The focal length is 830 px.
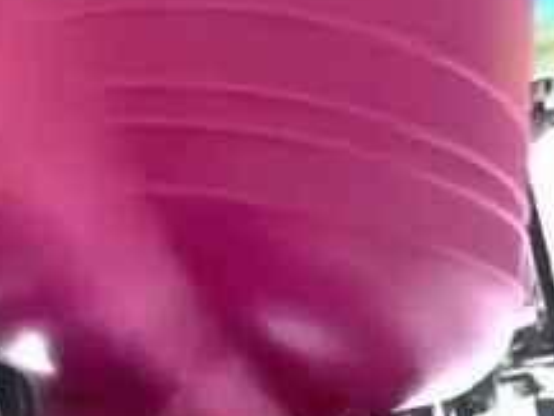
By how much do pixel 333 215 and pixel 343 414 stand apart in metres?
0.021

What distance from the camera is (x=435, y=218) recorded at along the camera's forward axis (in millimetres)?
84

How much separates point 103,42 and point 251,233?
23 mm

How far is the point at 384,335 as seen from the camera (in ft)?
0.269

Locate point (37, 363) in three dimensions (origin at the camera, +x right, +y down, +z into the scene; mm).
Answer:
(-23, 15, 79)

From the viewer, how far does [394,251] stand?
82 millimetres

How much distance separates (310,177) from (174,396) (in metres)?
0.024

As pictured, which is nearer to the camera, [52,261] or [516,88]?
[52,261]

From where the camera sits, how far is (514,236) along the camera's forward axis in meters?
0.091

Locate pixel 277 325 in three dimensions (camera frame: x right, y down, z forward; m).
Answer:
(0.000, 0.011, 0.079)

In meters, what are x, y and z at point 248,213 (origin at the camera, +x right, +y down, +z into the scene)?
(-0.003, 0.000, 0.078)

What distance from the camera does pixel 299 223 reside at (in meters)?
0.079

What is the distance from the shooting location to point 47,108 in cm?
7.9

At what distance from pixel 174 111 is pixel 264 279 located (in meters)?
0.018

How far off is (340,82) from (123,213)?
23 mm

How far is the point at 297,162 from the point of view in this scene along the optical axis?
80 mm

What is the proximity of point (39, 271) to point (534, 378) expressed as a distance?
336.8 centimetres

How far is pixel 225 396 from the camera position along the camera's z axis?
0.079m

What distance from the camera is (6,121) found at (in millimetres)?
79
